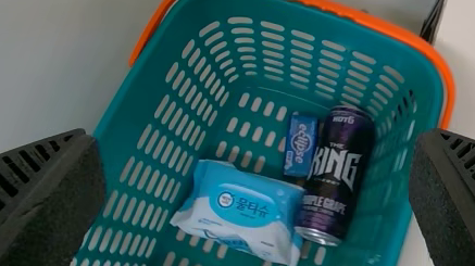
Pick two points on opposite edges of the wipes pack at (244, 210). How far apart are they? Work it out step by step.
Actual span ≈ 8.3 cm
Endpoints: (232, 246), (256, 175)
Span in pixels = √((256 - 232)² + (246 - 175)²) = 75 px
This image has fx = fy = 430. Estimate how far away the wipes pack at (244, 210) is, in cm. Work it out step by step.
Distance from the camera = focal length × actual span / span in pixels = 430 × 8.3 / 75 = 47.6 cm
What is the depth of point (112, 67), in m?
0.464
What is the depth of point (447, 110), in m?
0.343
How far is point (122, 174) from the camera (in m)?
0.391
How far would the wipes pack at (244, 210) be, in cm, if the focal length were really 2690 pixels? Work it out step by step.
Distance from the camera = focal length × actual span / span in pixels = 2690 × 8.3 / 75 = 297.7 cm
